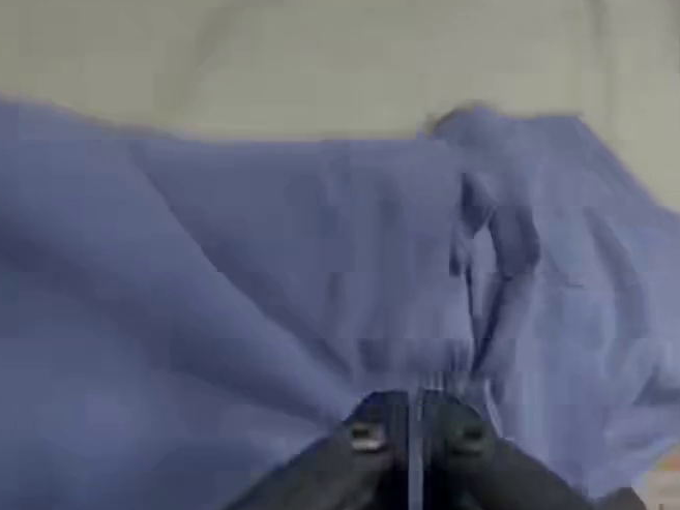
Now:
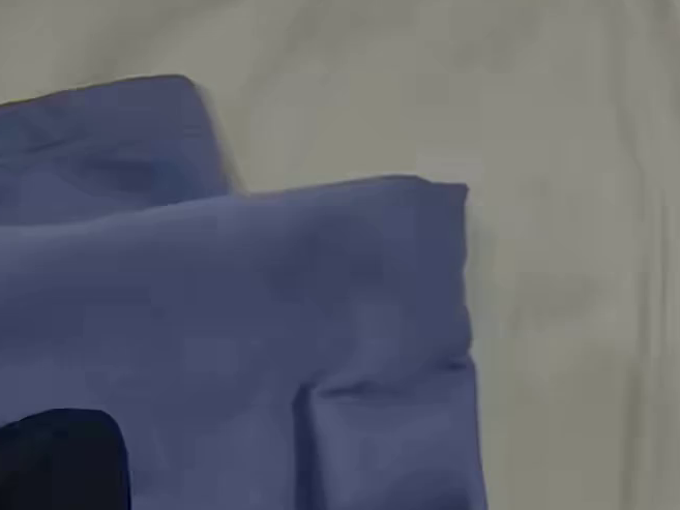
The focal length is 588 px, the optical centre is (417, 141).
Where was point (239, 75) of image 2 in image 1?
[392, 27]
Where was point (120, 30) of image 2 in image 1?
out of view
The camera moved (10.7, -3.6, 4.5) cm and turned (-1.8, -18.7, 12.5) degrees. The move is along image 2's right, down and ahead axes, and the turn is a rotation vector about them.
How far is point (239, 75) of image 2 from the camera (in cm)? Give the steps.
In image 1: (392, 27)
Lens distortion: small
Without the rotation = (392, 27) rotated by (1.8, 18.7, -12.5) degrees = (560, -10)
Shift in x = 560 − 239 = 321 px
Pixels from centre = 560 − 417 = 143 px
Depth = (focal length × move right − pixels from centre × move ahead) ÷ shift = (588 × 10.7 − 143 × 4.5) ÷ 321 = (6291.6 − 643.5) ÷ 321 = 5648.1 ÷ 321 = 17.6 cm
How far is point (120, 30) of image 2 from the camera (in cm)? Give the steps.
In image 1: out of view, so can't triangulate
Depth ≈ 16.0 cm
